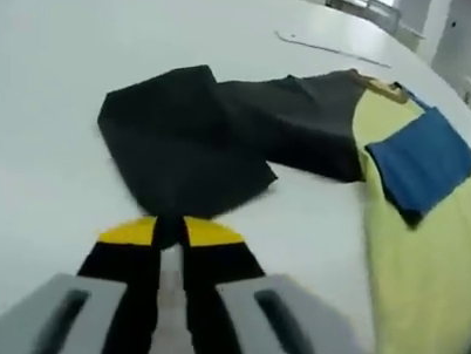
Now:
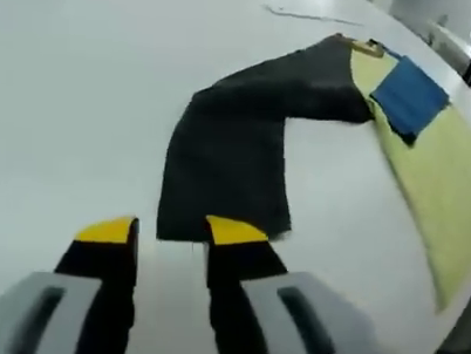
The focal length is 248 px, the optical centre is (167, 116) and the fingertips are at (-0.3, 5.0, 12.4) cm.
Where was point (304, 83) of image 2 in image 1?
[283, 118]
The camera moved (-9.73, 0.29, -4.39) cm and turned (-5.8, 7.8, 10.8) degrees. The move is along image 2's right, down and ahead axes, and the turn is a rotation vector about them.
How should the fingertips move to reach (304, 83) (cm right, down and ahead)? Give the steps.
Match in image 1: (283, 118)
Lens distortion: too large to triangulate
Depth by eye ≈ 24.3 cm
Right of the camera ≈ 15.2 cm
Down from the camera ≈ -3.6 cm
From the fingertips = (right, down, depth) − fingertips = (15.2, -3.6, 24.3) − (-0.3, 5.0, 12.4) = (15.5, -8.6, 11.9) cm
Is that point where the fingertips would close? no
